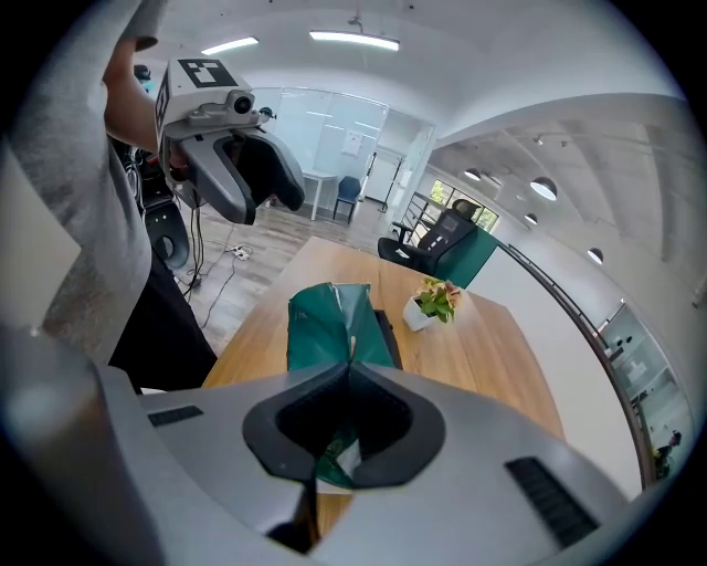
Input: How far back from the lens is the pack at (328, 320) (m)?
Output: 0.14 metres
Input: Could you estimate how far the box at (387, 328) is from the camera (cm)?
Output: 26 centimetres
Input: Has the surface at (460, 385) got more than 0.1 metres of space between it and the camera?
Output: yes
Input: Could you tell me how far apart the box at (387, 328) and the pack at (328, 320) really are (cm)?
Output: 15 centimetres
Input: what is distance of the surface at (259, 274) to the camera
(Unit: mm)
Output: 1458 millimetres
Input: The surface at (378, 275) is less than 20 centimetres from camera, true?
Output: no
